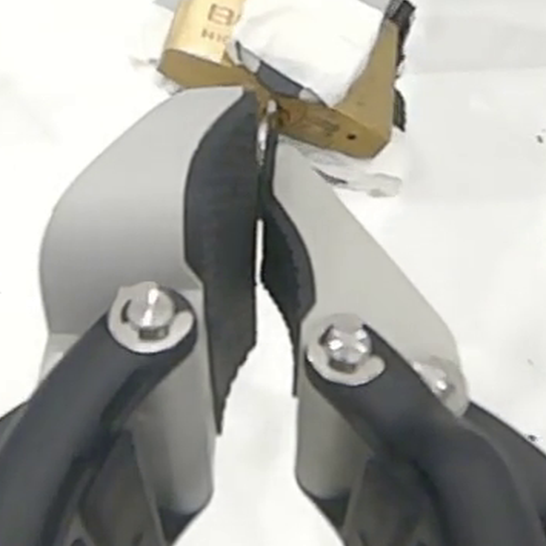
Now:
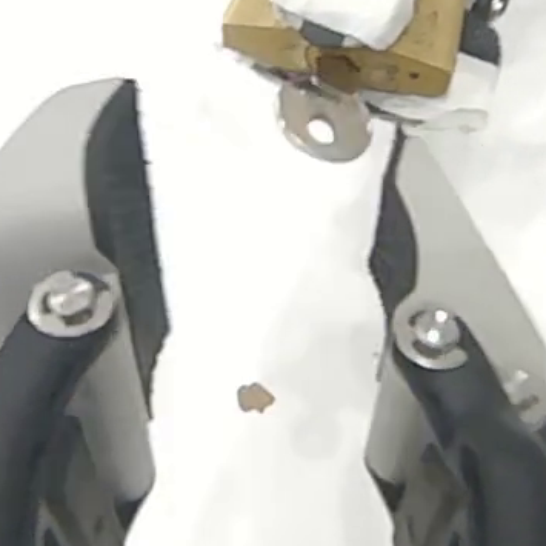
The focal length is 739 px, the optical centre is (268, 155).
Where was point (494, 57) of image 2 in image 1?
[402, 123]
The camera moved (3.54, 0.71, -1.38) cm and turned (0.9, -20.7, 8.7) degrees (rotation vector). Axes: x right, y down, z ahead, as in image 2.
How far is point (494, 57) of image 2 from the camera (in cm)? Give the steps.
Same point in image 1: (402, 123)
Lens distortion: small
Without the rotation = (402, 123) rotated by (-0.9, 20.7, -8.7) degrees = (703, 86)
Parallax in x = 703 - 494 = 209 px
Pixels from centre = 703 - 268 = 435 px
Depth = (focal length * move right - pixels from centre * move ahead) / parallax = (739 * 3.54 - 435 * (-1.38)) / 209 = (2616.06 - (-600.3)) / 209 = 3216.36 / 209 = 15.4 cm
